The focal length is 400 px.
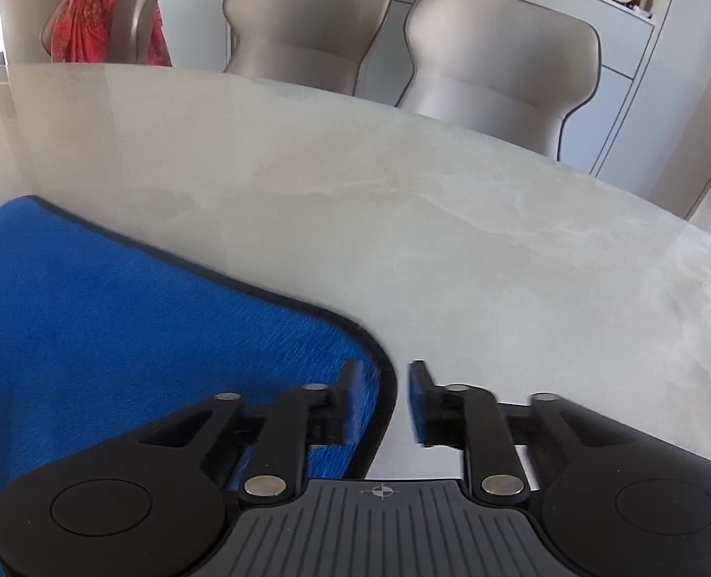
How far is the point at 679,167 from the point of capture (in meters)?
0.840

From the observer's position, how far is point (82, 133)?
13.09 inches

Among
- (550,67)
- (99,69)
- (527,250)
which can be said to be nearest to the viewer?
(527,250)

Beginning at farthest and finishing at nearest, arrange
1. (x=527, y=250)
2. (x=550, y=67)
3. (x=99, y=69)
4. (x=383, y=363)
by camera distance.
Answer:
(x=550, y=67), (x=99, y=69), (x=527, y=250), (x=383, y=363)

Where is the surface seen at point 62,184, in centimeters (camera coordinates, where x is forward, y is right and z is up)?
(27.4, -26.2, 8.8)

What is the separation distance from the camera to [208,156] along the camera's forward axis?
0.311 metres

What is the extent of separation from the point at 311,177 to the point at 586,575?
29.9cm

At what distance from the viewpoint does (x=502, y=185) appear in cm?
32.5

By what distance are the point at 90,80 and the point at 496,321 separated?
2.034 feet

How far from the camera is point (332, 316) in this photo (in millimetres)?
215

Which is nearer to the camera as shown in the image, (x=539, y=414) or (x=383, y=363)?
(x=539, y=414)

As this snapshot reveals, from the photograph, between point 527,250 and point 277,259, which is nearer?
point 277,259

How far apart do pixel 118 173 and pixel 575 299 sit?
372 millimetres

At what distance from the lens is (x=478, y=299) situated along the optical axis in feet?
0.775

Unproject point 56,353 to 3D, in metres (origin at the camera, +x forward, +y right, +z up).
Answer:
(0.177, -0.171, -0.037)

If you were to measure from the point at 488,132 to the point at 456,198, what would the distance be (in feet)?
2.144

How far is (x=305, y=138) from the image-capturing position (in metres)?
0.339

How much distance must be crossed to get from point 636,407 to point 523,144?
773 millimetres

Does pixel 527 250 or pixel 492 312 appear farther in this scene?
pixel 527 250

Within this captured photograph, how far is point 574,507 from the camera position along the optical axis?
0.046 metres

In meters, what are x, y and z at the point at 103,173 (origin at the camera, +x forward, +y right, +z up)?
(0.287, -0.222, 0.098)

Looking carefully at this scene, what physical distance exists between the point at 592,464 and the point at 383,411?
0.444ft

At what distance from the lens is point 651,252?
29.1 cm
